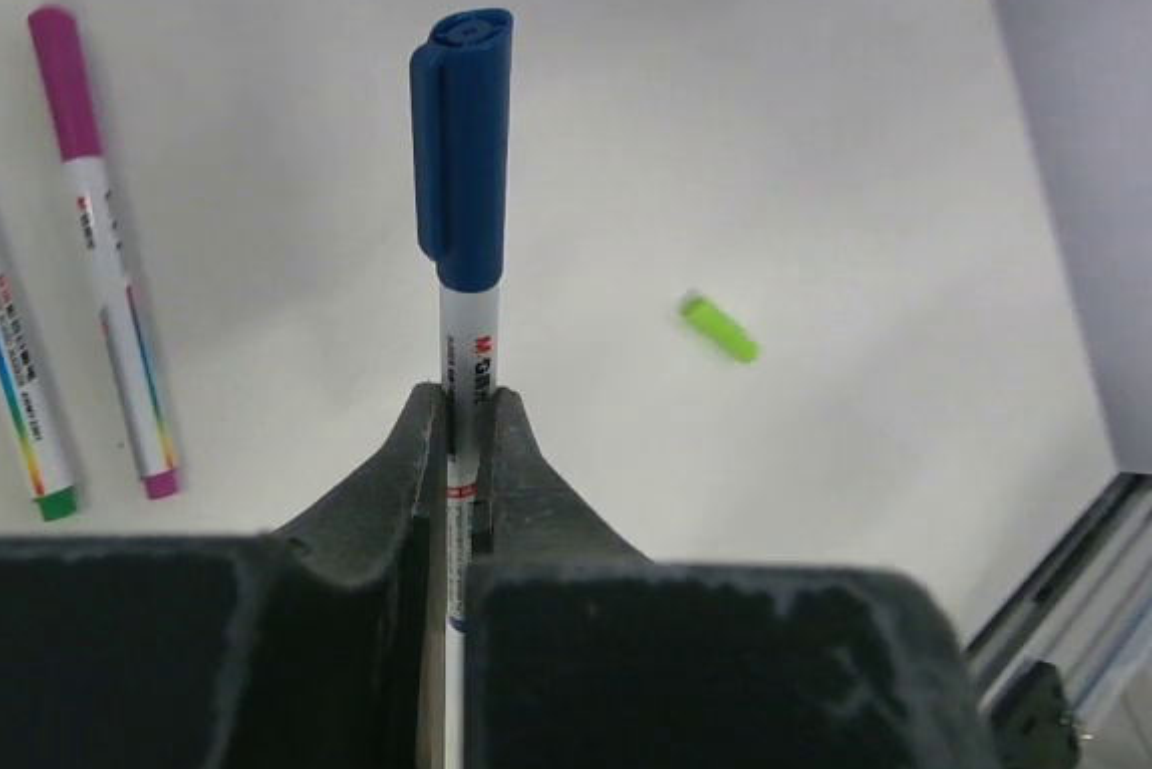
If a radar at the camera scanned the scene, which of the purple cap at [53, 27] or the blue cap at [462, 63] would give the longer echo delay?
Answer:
The purple cap.
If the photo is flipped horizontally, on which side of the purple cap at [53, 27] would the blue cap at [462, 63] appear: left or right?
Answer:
Left.
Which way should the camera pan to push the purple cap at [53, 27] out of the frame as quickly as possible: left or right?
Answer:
Right.
